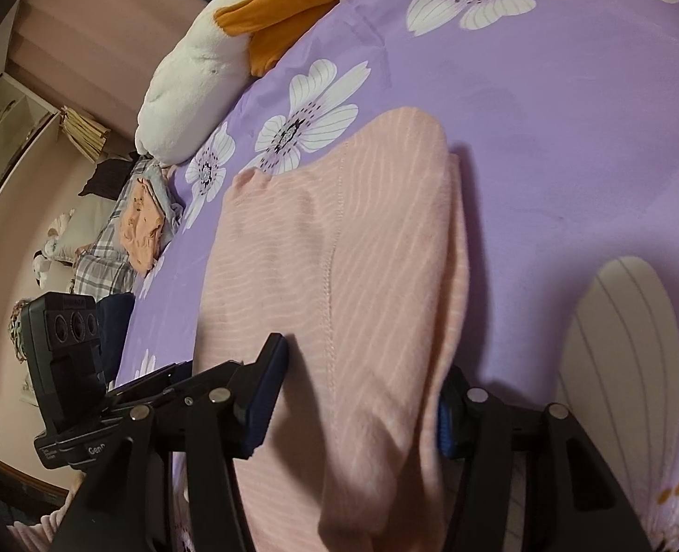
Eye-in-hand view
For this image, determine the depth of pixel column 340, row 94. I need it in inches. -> That's 10.9 inches.
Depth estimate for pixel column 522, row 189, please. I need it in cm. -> It's about 10.2 centimetres away.
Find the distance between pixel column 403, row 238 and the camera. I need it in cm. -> It's about 10.1 centimetres away.
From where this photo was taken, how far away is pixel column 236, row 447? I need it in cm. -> 6.7 centimetres or so.
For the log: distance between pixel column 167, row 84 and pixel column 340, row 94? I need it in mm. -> Roughly 380 millimetres in a straight line.
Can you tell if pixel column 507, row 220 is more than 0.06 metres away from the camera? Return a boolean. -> True
